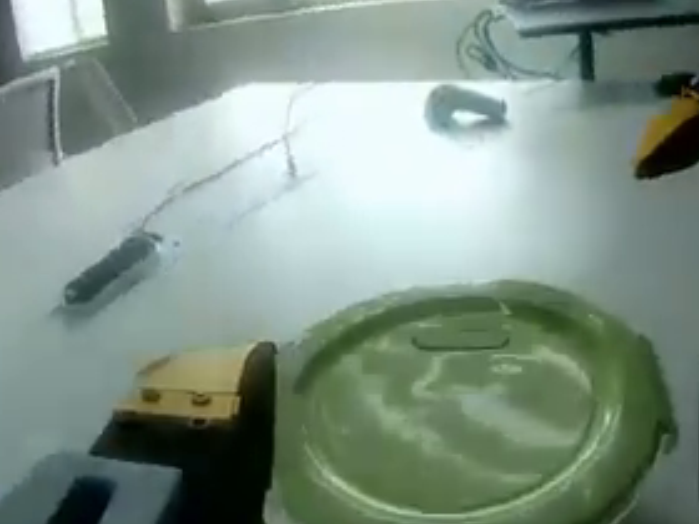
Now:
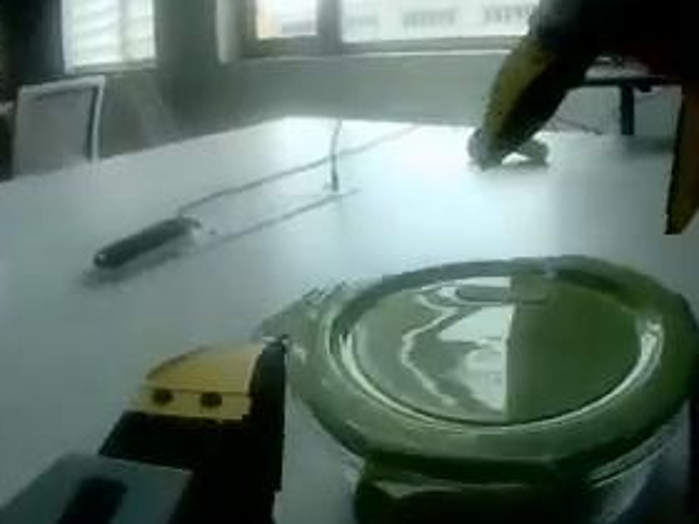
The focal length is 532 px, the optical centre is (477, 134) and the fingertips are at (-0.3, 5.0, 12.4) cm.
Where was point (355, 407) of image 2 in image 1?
[326, 501]
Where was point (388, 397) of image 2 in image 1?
[357, 490]
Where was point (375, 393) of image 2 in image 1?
[345, 486]
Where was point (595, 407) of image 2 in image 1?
[558, 483]
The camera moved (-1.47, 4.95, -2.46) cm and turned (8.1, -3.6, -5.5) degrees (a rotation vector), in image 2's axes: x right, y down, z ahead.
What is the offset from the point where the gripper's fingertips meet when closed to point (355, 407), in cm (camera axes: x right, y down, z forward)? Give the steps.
Match in image 1: (326, 501)
Lens distortion: too large to triangulate
Depth ≈ 15.2 cm
Right of the camera ≈ -3.9 cm
Down from the camera ≈ 8.9 cm
Offset = (right, down, depth) - fingertips = (-3.9, 8.9, 15.2) - (-0.3, 5.0, 12.4) = (-3.6, 3.9, 2.8) cm
Between the fingers? no
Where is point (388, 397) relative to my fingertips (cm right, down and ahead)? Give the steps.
Match in image 1: (357, 490)
Lens distortion: too large to triangulate
Depth ≈ 16.0 cm
Right of the camera ≈ -3.0 cm
Down from the camera ≈ 8.8 cm
Offset = (right, down, depth) - fingertips = (-3.0, 8.8, 16.0) - (-0.3, 5.0, 12.4) = (-2.7, 3.8, 3.6) cm
Between the fingers? no
